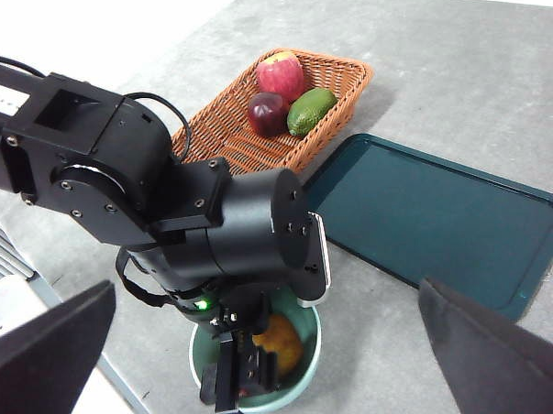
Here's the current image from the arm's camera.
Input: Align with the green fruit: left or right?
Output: right
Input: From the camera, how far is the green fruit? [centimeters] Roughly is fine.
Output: ~54 centimeters
